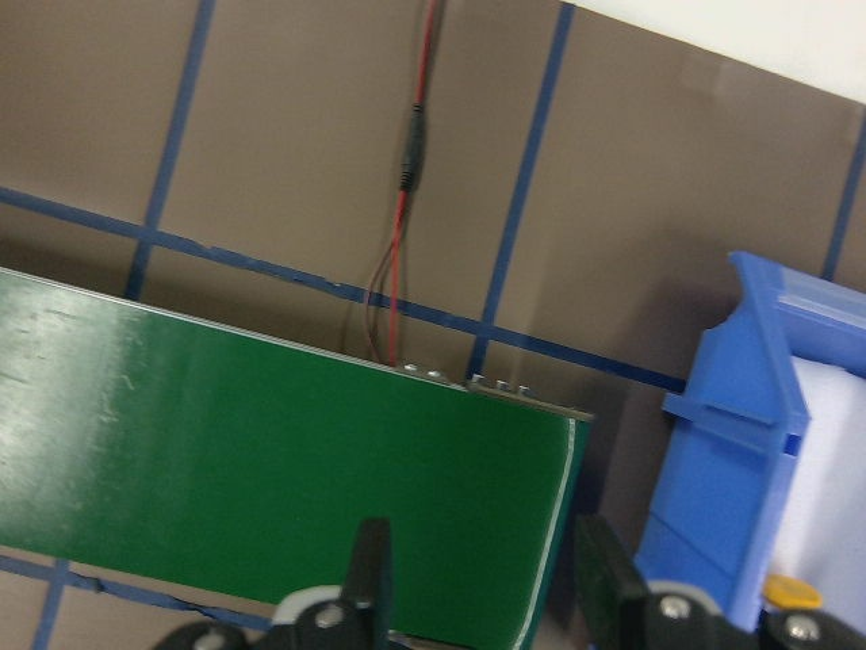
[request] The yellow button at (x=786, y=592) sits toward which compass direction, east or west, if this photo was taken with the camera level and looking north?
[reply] east
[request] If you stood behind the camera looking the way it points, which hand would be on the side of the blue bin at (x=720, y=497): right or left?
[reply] right
